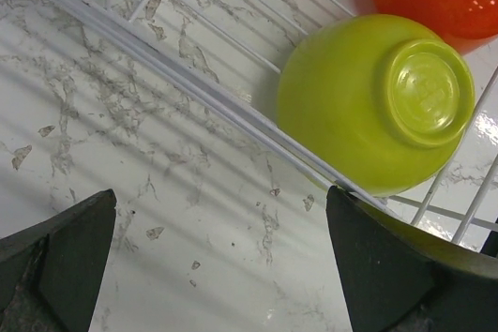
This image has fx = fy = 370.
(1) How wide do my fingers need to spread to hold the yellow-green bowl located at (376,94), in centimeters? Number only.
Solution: 9.8
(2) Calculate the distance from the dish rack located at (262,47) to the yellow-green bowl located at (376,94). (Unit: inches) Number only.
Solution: 3.9
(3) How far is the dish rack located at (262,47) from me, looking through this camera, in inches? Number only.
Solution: 9.7
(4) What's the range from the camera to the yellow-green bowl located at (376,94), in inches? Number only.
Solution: 6.7
